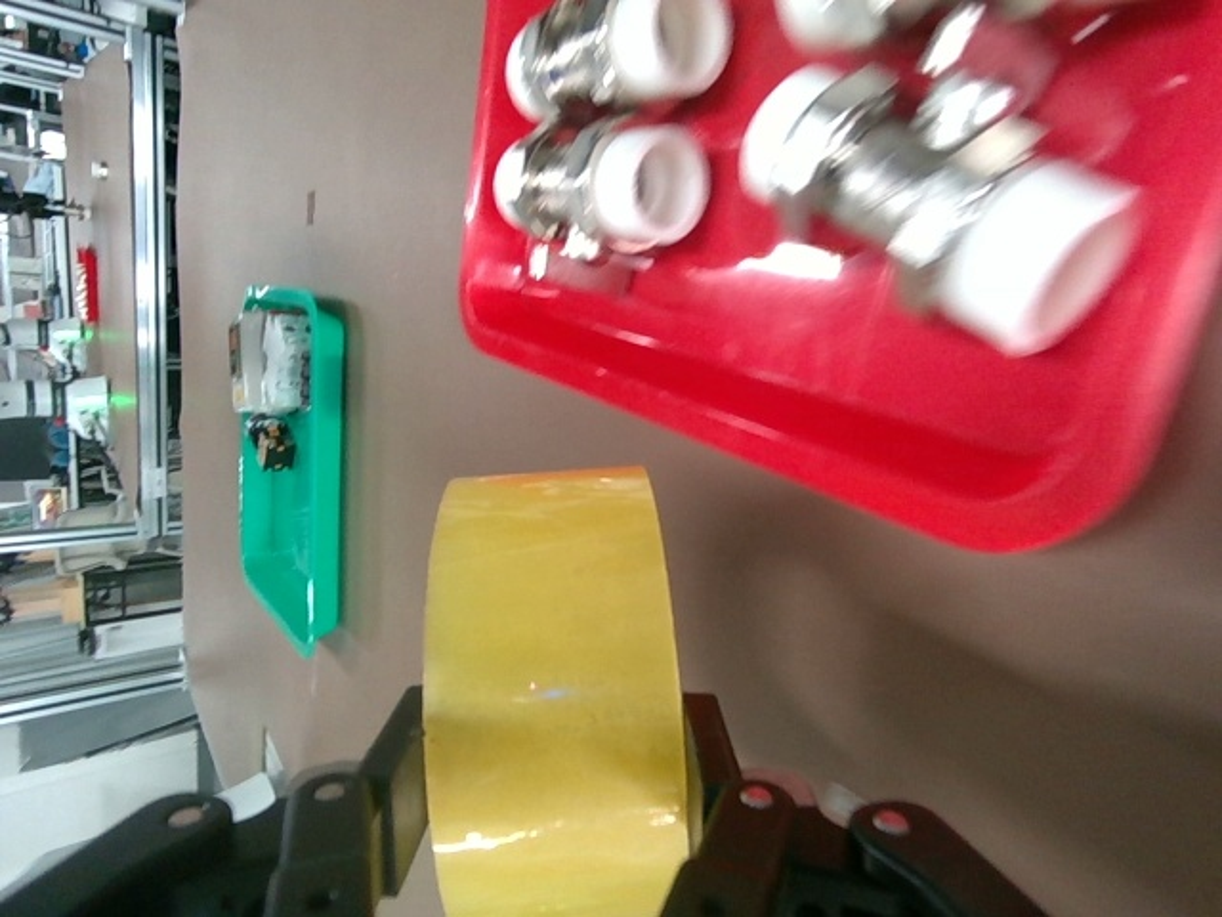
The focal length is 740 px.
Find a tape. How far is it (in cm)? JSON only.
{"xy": [554, 702], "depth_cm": 14.0}
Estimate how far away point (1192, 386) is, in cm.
17.6
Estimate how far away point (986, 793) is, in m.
0.220
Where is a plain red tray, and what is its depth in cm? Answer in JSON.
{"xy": [783, 354], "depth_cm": 26.9}
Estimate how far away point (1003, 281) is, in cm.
16.5
